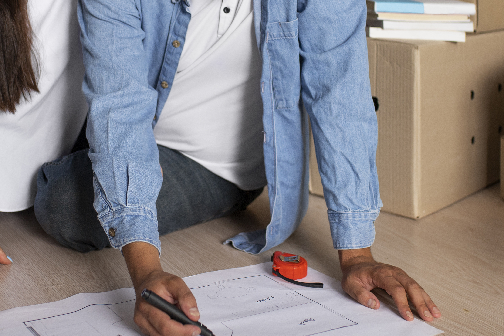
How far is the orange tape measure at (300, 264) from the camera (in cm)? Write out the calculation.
Edges: (272, 267), (323, 284)
True size ~ 9.0 cm
Apparent size = sqrt((323 - 272)**2 + (284 - 267)**2) = 54 px
Focal length ~ 740 px
Depth = focal length * true size / apparent size = 740 * 9.0 / 54 = 123.3 cm
